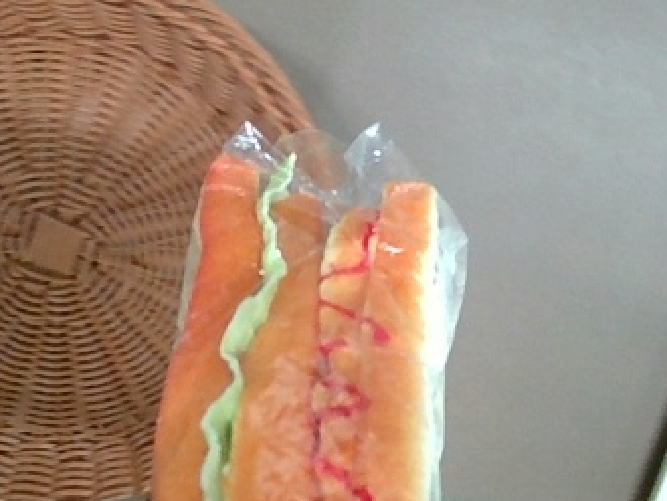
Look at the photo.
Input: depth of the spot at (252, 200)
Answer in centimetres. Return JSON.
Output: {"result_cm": 14.4}
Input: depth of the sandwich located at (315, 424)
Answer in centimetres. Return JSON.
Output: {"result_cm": 10.8}
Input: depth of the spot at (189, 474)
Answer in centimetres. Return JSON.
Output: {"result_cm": 11.1}
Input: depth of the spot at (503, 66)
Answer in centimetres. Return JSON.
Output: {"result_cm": 41.0}
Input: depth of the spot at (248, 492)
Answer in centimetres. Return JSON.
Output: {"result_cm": 10.3}
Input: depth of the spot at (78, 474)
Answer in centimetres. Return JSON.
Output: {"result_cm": 41.6}
